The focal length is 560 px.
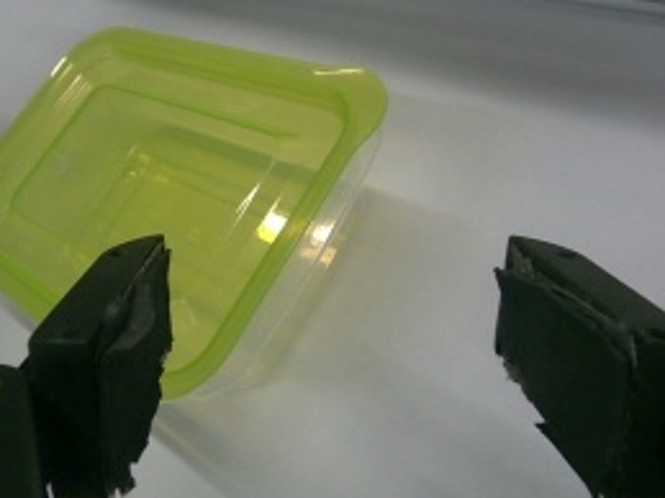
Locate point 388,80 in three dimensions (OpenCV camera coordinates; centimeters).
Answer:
(2.3, -6.8, 22.9)

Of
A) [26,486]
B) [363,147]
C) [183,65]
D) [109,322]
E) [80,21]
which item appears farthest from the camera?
[80,21]

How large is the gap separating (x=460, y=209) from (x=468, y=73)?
0.060 meters

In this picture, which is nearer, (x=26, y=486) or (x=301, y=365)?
(x=26, y=486)

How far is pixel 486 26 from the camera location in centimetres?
22.5

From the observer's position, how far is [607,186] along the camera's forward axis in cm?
18.0

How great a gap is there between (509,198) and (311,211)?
2.89 inches

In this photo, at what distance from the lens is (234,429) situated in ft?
0.600

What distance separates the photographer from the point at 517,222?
18.4 centimetres

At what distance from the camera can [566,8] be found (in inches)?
8.46

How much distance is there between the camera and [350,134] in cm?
15.8

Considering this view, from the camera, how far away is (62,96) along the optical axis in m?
0.220

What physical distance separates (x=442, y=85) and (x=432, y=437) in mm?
130

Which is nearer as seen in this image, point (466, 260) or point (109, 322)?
point (109, 322)

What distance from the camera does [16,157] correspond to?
0.213 m

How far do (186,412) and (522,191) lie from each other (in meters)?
0.136

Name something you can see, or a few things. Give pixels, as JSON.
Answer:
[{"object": "container", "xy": [157, 168]}]

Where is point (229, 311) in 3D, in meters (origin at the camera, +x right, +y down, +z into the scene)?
(-0.027, 0.017, 0.145)
